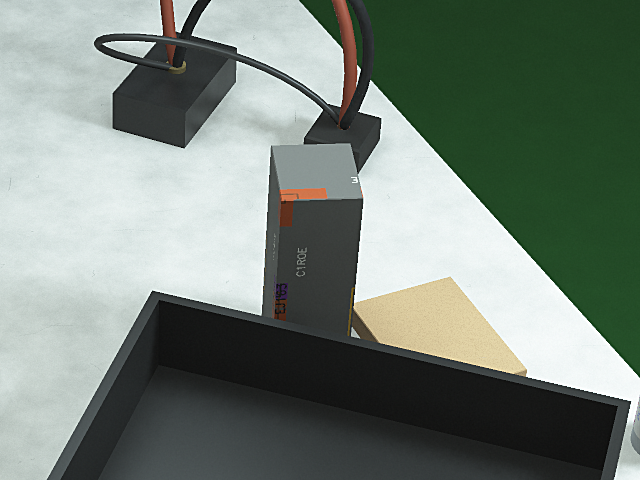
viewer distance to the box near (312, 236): 5.0 ft
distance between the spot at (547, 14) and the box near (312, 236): 7.1 ft
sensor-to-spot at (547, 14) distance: 11.8 ft
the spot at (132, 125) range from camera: 6.2 ft
